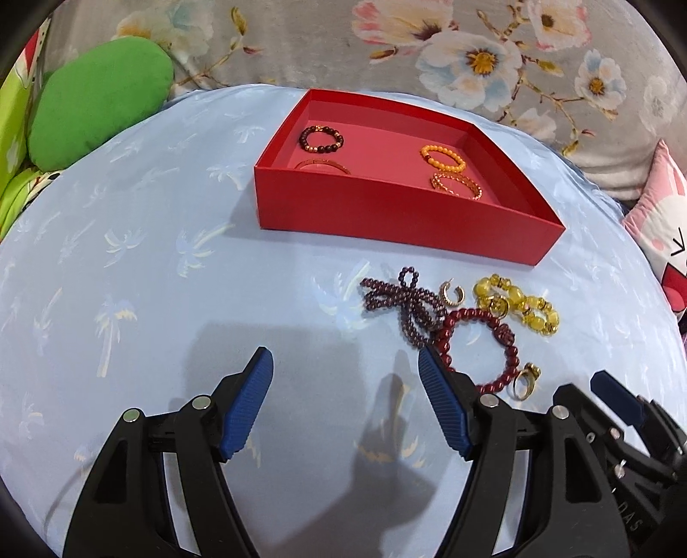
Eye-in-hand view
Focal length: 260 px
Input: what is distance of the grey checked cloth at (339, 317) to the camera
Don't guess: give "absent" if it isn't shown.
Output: absent
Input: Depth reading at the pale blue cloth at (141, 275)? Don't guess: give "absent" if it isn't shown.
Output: 14.1 cm
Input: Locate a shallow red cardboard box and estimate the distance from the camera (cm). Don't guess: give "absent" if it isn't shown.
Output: (399, 210), 15.8 cm
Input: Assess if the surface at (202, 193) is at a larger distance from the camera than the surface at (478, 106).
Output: no
